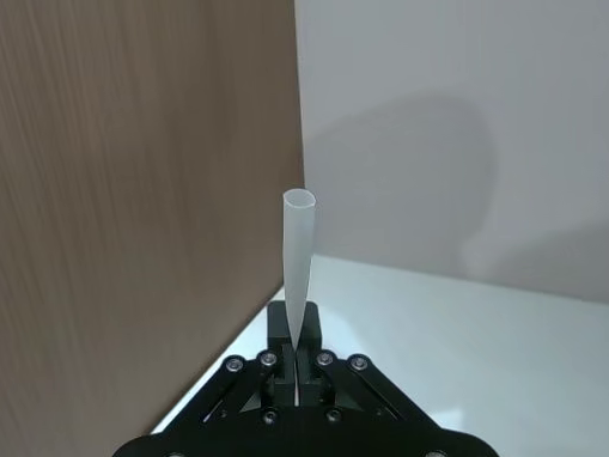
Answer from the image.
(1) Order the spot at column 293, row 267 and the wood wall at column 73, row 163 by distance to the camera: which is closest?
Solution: The spot at column 293, row 267
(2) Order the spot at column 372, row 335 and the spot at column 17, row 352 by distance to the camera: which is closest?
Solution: The spot at column 17, row 352
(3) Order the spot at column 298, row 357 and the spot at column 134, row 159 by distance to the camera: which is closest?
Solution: The spot at column 298, row 357
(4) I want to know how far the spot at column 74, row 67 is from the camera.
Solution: 31.7 cm
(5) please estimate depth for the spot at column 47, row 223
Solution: 31.6 cm
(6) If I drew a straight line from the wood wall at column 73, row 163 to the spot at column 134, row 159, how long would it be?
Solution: 6.2 cm
